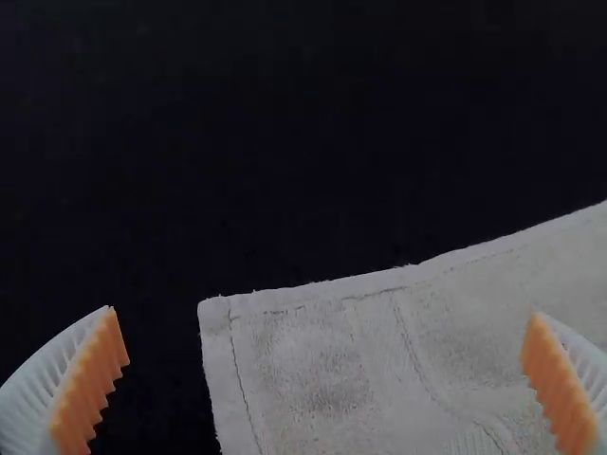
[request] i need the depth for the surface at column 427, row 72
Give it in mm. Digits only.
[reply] 315
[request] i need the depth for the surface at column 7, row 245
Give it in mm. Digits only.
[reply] 223
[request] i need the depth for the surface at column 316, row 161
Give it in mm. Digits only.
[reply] 263
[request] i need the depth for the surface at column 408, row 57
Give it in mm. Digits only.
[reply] 325
